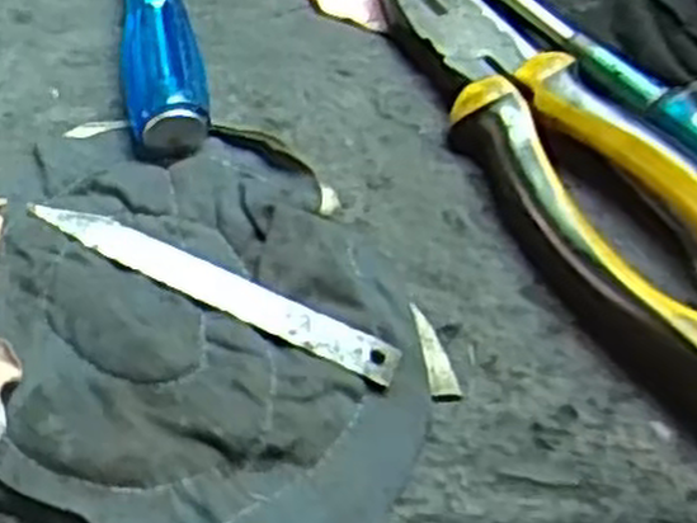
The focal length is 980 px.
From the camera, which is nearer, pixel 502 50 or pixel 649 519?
pixel 649 519

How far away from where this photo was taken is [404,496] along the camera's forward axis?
0.29m

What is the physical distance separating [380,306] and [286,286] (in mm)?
28

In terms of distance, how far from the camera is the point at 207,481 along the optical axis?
269 millimetres

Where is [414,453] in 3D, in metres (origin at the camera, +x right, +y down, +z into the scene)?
(0.016, 0.054, 0.298)

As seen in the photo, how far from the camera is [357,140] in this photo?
36.6 centimetres

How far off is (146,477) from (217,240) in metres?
0.09

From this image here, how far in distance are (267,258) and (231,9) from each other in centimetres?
12.8

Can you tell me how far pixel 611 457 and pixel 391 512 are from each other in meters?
0.07

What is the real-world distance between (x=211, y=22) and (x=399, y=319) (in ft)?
0.48

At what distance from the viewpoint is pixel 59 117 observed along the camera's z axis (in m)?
0.34

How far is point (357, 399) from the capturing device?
11.93 inches

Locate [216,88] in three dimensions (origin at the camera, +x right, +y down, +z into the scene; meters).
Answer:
(-0.049, -0.065, 0.367)

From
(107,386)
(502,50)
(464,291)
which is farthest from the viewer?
(502,50)

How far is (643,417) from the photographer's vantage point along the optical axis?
32.4cm

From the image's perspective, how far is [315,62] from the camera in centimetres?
38.2

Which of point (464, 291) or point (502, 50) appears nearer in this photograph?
point (464, 291)

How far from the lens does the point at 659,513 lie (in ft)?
1.02

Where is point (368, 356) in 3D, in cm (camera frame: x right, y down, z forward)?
(0.4, 2.8, 30.5)

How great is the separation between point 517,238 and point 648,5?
0.11 meters

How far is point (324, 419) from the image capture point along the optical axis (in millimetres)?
290

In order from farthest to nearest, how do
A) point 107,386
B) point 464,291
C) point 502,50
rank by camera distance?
1. point 502,50
2. point 464,291
3. point 107,386
